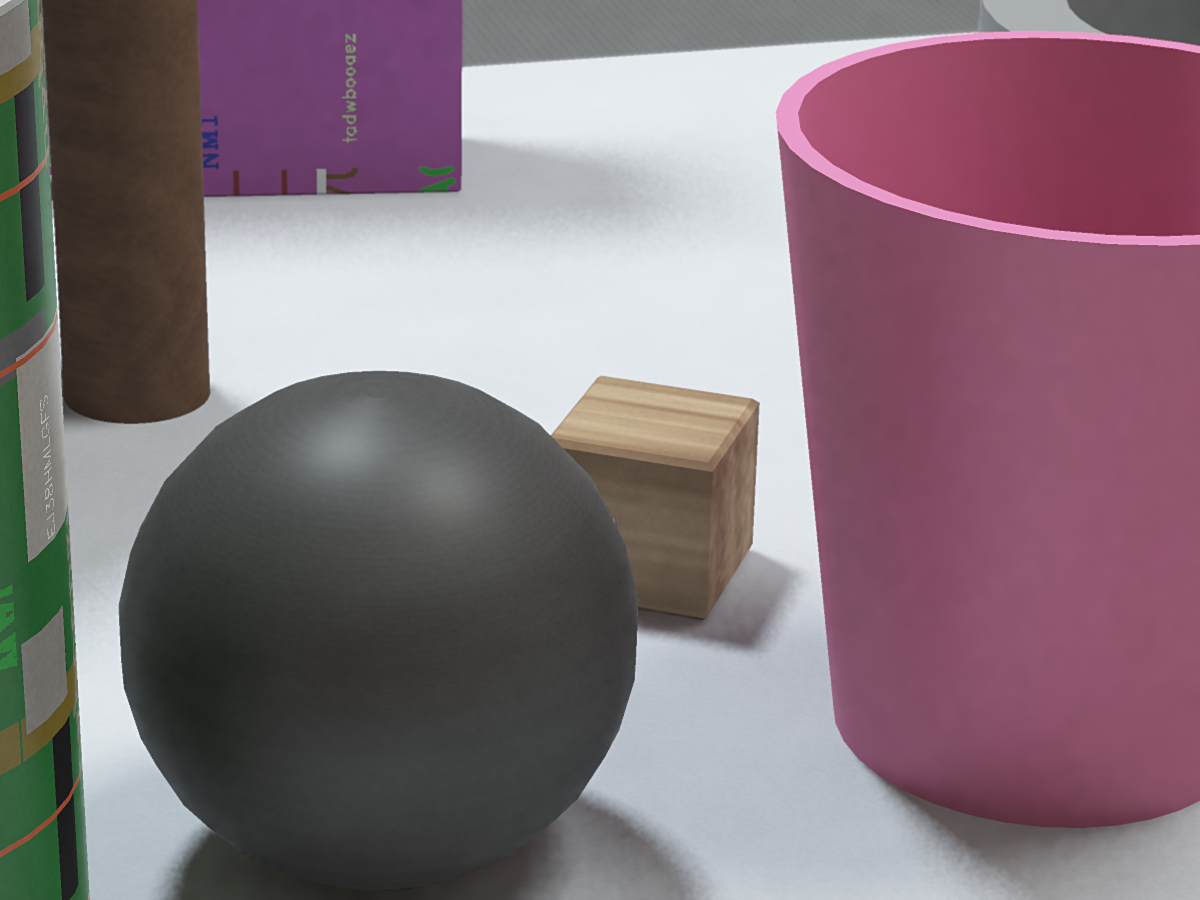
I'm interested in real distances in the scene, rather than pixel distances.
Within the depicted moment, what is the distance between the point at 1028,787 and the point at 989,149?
0.094 meters

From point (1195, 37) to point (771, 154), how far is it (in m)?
0.092

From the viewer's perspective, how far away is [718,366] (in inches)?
22.24

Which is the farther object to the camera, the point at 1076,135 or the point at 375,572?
the point at 1076,135

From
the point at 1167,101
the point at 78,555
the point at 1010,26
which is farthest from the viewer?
the point at 1010,26

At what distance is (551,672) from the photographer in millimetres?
378

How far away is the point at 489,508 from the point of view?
377 mm

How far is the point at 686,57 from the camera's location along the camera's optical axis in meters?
0.726

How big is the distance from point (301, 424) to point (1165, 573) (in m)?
0.113

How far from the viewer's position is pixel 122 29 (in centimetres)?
50.7

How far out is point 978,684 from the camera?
0.416 metres

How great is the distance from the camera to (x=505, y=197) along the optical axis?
2.101 ft

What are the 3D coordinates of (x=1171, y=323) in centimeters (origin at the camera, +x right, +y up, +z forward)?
(7.0, 1.5, 38.2)

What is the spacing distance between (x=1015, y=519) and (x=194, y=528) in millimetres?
104

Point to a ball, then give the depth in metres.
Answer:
(378, 630), 0.369 metres

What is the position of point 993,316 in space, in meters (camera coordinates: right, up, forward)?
(0.049, 0.016, 0.386)

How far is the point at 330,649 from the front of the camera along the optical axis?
0.370 meters

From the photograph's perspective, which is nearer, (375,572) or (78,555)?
(375,572)
